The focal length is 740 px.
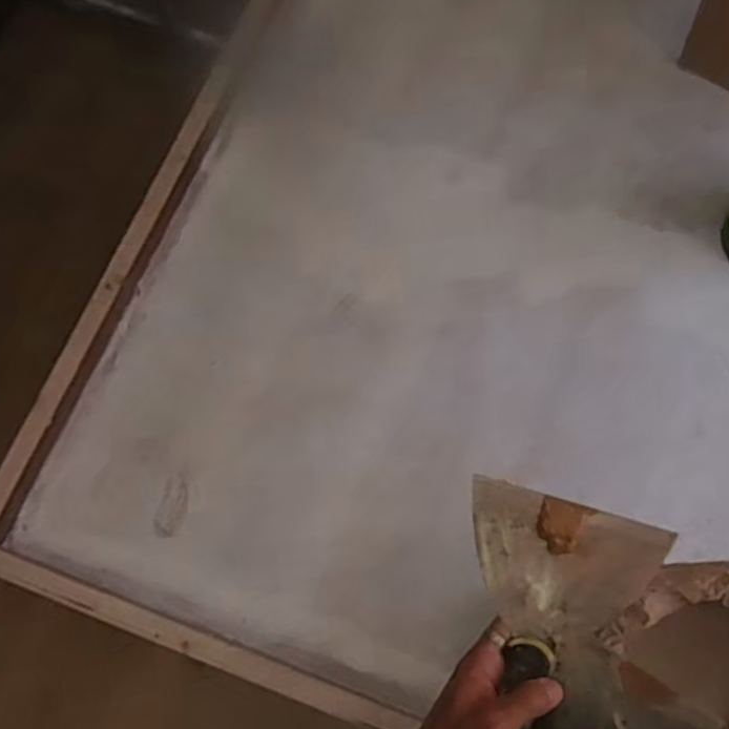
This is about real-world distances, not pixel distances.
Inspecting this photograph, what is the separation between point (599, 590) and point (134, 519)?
2.699 ft

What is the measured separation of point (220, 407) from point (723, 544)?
30.22 inches

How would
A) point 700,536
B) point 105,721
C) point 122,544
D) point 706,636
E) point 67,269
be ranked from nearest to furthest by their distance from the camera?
1. point 706,636
2. point 700,536
3. point 122,544
4. point 105,721
5. point 67,269

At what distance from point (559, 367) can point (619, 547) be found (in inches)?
26.21

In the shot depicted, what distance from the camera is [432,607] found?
1008 millimetres

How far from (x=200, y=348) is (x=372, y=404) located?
288 mm

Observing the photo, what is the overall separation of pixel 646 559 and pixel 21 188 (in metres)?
1.56

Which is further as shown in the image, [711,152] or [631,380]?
[711,152]

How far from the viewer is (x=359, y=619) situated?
1.02 metres

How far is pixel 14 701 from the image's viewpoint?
1.38 meters

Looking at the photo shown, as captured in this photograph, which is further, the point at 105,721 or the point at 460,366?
the point at 105,721

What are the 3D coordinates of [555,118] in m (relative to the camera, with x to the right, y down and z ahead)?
(0.337, -0.420, 1.302)

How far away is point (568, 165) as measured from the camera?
49.79 inches

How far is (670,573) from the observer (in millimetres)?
745

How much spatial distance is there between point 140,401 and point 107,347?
11.9 centimetres

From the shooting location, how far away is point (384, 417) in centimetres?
109.2

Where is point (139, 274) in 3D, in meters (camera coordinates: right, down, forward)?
(-0.359, -0.137, 1.278)

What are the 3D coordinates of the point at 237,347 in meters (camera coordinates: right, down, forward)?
(-0.185, -0.019, 1.157)

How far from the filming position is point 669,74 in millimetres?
1270

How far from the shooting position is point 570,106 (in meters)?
1.30

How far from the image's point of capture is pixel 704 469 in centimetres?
103.2

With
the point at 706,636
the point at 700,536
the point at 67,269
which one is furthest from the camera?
the point at 67,269
